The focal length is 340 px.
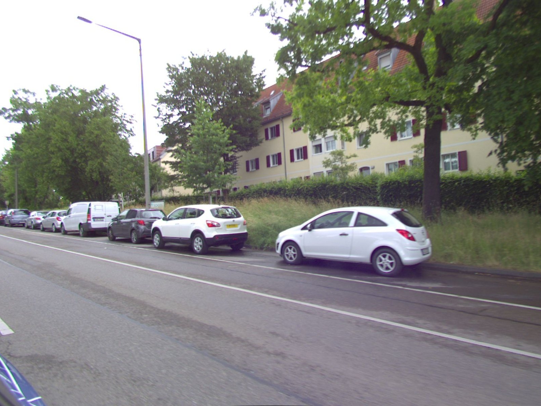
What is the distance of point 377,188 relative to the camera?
23.0 meters

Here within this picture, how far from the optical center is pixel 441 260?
828cm

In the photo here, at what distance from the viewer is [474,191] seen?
1636 cm

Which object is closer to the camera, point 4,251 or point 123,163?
point 4,251

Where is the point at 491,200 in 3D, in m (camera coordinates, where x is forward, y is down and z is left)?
(15.93, -0.10, -10.53)

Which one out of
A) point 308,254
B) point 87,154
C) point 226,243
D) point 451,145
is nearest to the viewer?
point 308,254

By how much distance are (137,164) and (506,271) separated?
32.2m

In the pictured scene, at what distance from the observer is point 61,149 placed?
30.6m

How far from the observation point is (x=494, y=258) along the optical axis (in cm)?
761

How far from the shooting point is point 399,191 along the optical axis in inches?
740

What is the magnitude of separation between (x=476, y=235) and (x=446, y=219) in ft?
10.1

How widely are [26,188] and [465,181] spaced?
61930 mm

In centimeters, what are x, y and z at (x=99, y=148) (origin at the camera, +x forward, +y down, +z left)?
(3173, -499, 1595)

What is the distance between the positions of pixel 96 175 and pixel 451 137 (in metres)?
29.1

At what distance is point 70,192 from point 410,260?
34.6 m

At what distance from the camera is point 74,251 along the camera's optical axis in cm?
1271

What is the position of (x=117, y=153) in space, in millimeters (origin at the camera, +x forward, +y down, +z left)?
(31635, -4510, 14212)

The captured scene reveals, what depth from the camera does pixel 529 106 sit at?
771cm

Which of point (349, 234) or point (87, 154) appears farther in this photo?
point (87, 154)

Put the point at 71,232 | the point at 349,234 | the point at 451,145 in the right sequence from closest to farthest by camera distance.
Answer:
1. the point at 349,234
2. the point at 71,232
3. the point at 451,145

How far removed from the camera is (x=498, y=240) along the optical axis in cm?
846

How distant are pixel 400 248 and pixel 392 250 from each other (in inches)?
7.3

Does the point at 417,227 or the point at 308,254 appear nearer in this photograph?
the point at 417,227
